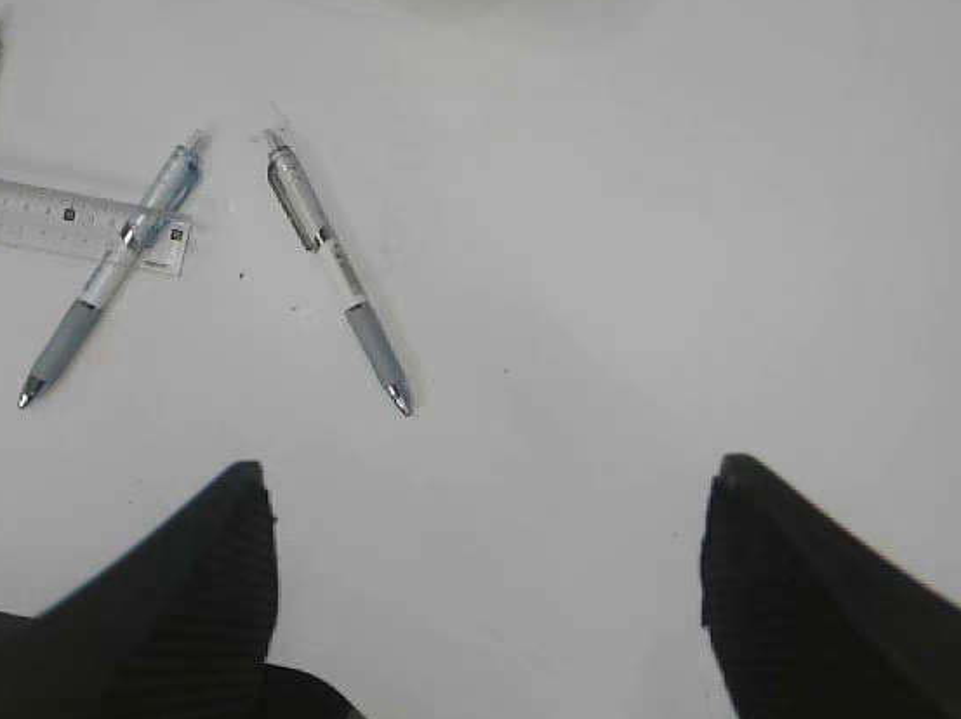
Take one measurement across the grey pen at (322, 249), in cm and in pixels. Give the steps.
Real size ≈ 15.2 cm
Edges: (264, 132), (406, 416)
Size in the image = √((406 - 264)² + (416 - 132)²) = 318 px
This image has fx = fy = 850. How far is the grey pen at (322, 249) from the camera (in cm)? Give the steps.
Distance = focal length · real size / size in the image = 850 · 15.2 / 318 = 40.6 cm
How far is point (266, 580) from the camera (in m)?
0.114
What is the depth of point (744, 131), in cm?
40.8
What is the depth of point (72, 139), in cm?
41.0
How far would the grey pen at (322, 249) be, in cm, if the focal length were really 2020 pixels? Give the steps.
Distance = focal length · real size / size in the image = 2020 · 15.2 / 318 = 96.6 cm
